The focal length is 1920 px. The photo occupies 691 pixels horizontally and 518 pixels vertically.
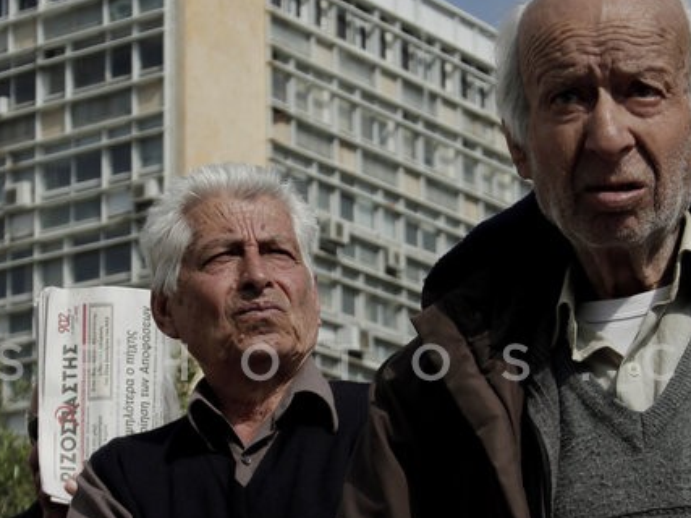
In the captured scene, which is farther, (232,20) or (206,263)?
(232,20)

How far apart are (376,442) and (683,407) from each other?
0.48 m

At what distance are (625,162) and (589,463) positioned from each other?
0.43 m

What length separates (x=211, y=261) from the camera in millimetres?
4353

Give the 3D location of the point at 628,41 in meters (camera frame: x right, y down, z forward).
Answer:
(0.40, -0.31, 2.77)

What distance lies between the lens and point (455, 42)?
254ft

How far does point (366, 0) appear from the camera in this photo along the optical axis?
72.8 m

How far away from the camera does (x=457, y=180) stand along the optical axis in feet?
249

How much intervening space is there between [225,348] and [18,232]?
59.1 m

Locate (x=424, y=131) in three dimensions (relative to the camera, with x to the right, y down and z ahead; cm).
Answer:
(303, -485, 7391)

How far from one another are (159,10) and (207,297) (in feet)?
189

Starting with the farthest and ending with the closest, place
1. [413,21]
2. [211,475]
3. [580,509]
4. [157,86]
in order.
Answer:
1. [413,21]
2. [157,86]
3. [211,475]
4. [580,509]

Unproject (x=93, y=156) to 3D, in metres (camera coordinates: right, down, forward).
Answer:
(-7.99, -3.25, 61.14)

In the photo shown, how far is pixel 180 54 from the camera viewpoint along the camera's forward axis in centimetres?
6049

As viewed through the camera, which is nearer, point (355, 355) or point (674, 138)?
point (674, 138)

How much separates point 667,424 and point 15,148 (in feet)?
201

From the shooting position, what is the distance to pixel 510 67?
9.70ft

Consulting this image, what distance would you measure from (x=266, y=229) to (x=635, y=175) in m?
1.74

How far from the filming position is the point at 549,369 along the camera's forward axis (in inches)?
113

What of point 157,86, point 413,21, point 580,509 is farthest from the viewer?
point 413,21

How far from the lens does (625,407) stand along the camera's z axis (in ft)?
9.13

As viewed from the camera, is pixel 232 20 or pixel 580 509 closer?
pixel 580 509

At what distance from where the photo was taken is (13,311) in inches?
2412
